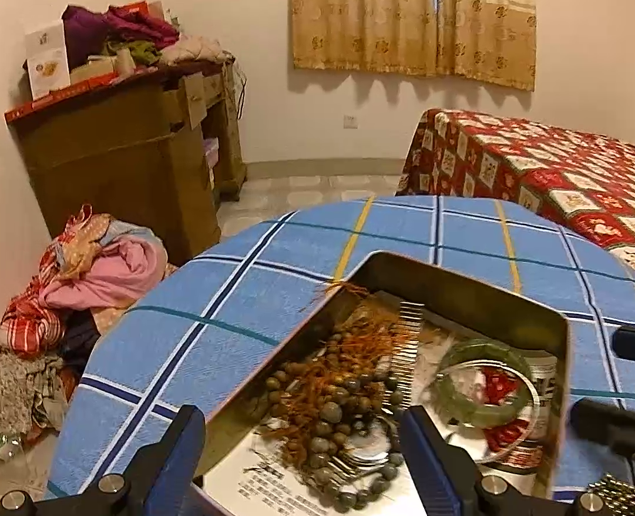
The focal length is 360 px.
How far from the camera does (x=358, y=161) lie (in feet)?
7.313

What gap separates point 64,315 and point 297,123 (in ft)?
5.525

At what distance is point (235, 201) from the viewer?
197.1 cm

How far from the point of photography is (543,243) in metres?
0.341

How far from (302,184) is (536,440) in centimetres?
207.1

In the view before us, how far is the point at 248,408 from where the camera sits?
16.6cm

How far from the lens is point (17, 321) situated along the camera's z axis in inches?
29.68

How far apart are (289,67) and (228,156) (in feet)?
2.137

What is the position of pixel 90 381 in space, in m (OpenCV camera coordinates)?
(-0.154, 0.078, 0.199)

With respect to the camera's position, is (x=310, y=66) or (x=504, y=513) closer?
(x=504, y=513)

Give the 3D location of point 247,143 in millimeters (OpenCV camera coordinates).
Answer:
(-425, -720, 2146)

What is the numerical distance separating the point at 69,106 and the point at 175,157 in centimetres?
40.7

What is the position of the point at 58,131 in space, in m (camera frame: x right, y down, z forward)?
(-0.811, -0.447, 0.895)

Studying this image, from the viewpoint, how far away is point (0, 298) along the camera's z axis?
0.791 metres

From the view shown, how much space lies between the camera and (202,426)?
0.104m

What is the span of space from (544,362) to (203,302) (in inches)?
10.00

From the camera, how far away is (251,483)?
15.1 cm

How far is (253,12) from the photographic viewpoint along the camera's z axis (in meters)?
1.680

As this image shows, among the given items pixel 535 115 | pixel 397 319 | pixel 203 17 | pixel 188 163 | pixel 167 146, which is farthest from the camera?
pixel 535 115

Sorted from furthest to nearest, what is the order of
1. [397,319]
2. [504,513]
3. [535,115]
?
1. [535,115]
2. [397,319]
3. [504,513]

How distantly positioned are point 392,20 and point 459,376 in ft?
6.803

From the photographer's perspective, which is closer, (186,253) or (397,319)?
(397,319)

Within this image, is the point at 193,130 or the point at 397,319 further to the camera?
the point at 193,130
